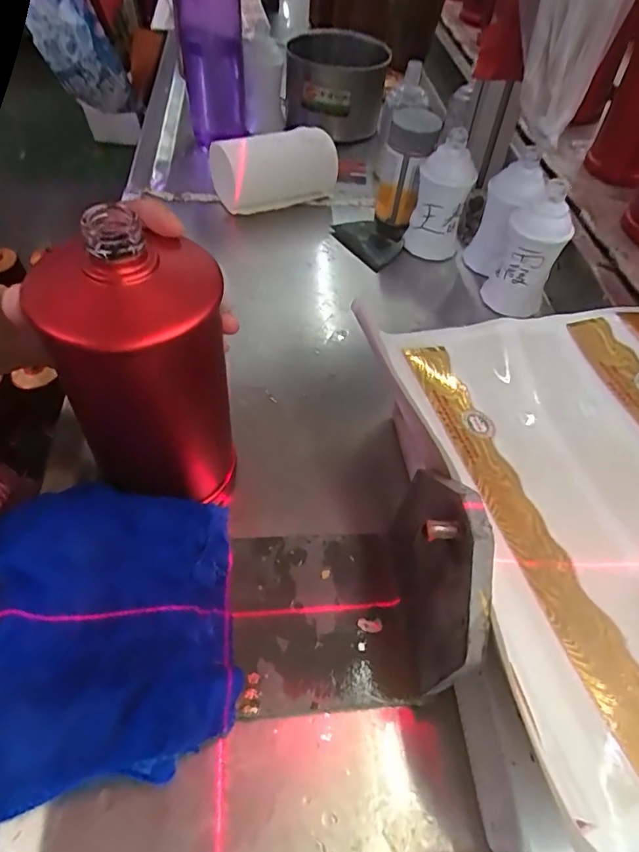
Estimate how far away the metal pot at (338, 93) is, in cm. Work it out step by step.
Edges: (338, 29), (338, 144)
True span ≈ 14.8 cm
Span in pixels = 144 - 29 = 115 px
Focal length ≈ 520 px
Depth = focal length * true span / span in pixels = 520 * 14.8 / 115 = 66.9 cm
